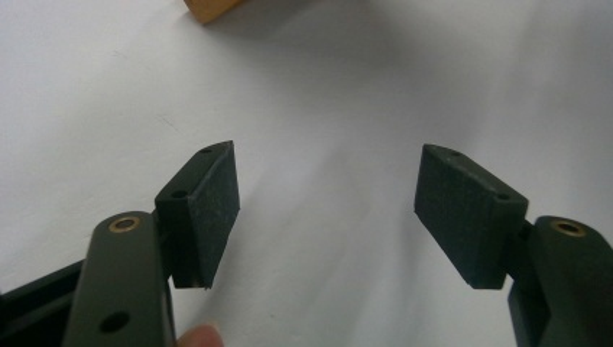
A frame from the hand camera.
The point at (81,233) is at a depth of 10.9 cm.
Along the camera's viewing axis, the point at (295,166) is 13.5 cm out.
Measured from the camera, the point at (396,178) sits behind the point at (116,223) by 7.0 cm.
The z-distance from the camera to the point at (372,177) is 13.9 cm.
